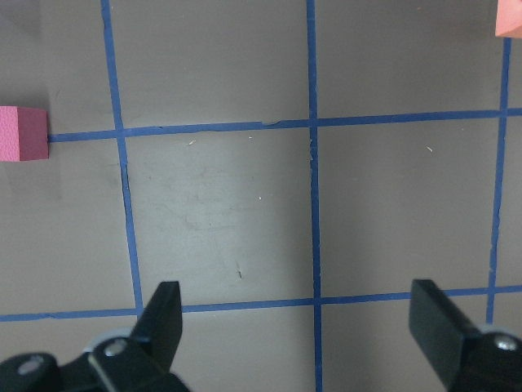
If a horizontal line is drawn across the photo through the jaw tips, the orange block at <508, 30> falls above it.
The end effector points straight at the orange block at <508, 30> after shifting 9.1 inches to the right and 6.1 inches up.
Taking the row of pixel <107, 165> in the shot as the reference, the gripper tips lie below it.
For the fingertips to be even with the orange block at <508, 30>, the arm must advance 10.8 inches.
